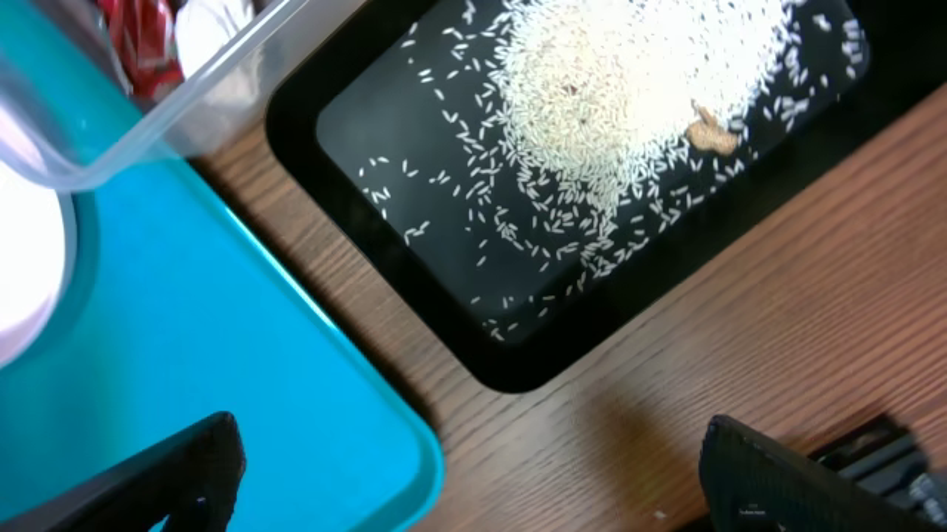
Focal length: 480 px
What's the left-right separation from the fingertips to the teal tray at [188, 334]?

Left by 16.1 centimeters

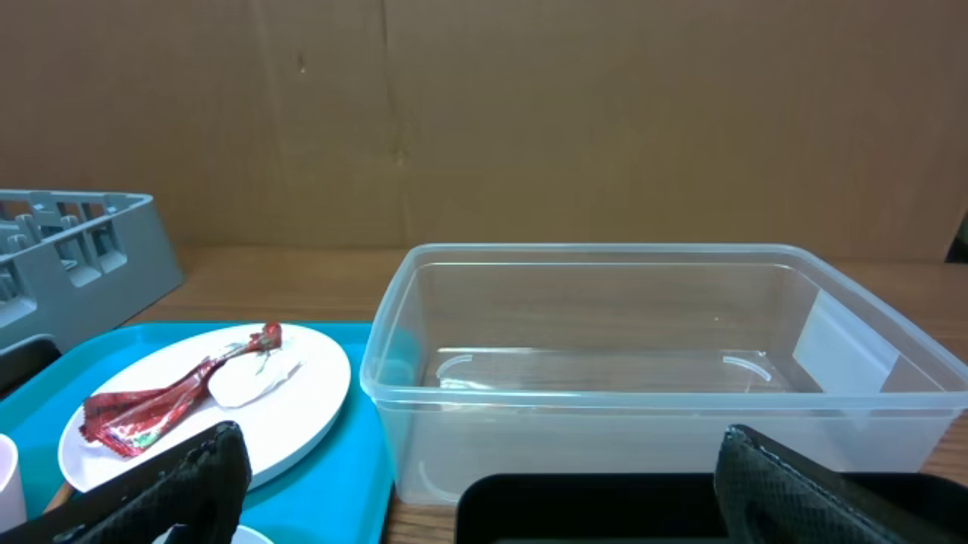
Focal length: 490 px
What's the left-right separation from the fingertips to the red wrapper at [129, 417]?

Left by 24.0 centimeters

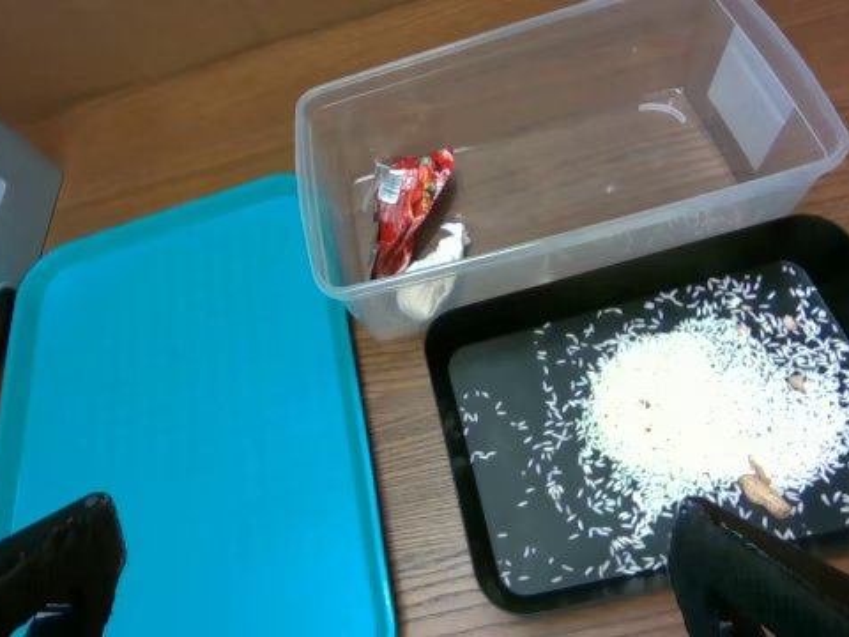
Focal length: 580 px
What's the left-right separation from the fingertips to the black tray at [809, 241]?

Right by 26.5 centimeters

